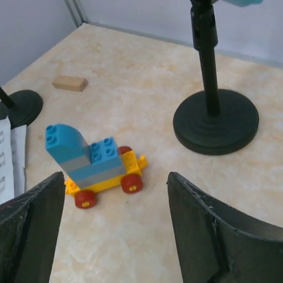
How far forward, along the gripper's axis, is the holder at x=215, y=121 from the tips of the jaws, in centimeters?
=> 16.0 cm
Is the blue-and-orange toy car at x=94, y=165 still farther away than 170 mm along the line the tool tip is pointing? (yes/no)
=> no
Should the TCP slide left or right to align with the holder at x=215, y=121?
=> right
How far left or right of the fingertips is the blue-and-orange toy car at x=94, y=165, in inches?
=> left by 1.1 in
